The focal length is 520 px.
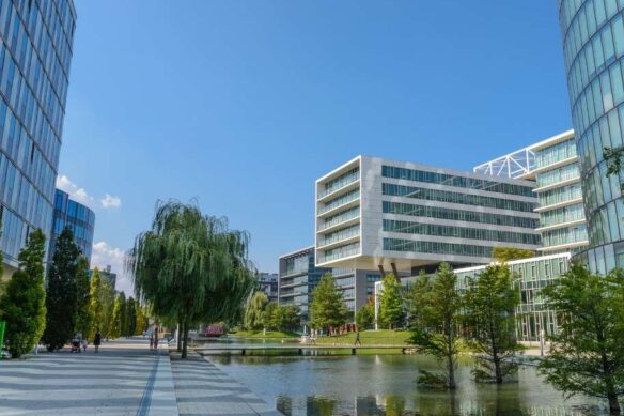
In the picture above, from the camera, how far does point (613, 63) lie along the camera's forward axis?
31.1m

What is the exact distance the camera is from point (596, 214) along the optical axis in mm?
32839

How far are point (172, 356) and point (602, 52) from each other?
32.4 meters

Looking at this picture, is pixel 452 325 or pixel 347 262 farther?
pixel 347 262

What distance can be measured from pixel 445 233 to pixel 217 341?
3595cm

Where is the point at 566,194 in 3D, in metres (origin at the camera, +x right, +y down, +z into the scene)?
(36.22, -1.97, 72.86)

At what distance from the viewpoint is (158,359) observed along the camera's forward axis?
28.2m

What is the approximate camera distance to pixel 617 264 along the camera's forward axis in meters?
29.6

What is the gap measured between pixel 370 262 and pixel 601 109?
49670mm

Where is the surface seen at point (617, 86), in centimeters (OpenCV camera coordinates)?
(1841, -735, 3076)

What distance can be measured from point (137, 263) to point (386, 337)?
131 feet

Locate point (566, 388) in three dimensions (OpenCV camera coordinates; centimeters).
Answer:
(624, 442, 1260)

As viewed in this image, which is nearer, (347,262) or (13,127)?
(13,127)

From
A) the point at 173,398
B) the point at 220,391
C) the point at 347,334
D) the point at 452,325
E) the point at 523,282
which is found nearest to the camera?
the point at 173,398

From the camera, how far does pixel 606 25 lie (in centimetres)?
3164

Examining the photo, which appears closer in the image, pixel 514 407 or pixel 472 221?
pixel 514 407

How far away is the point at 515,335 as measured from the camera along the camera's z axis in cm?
2009

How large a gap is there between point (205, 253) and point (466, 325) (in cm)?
1389

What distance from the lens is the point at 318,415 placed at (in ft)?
41.5

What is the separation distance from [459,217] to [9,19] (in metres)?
63.4

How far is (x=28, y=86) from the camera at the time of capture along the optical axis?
34146mm

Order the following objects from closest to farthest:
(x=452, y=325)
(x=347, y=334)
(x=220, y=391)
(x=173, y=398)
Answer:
1. (x=173, y=398)
2. (x=220, y=391)
3. (x=452, y=325)
4. (x=347, y=334)

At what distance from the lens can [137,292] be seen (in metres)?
27.6
